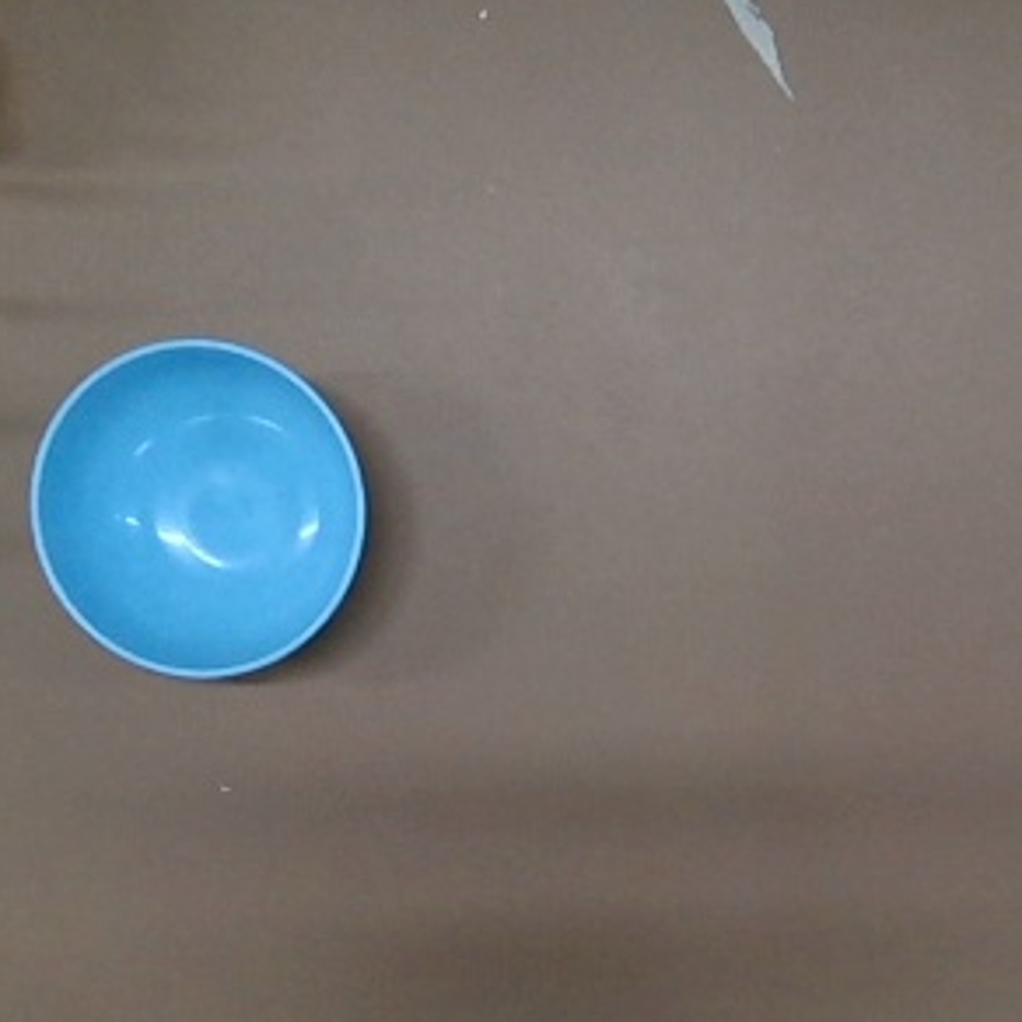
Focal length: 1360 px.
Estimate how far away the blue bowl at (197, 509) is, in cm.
55.5
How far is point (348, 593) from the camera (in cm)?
59.5
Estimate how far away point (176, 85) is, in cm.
57.7
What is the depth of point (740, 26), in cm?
57.1
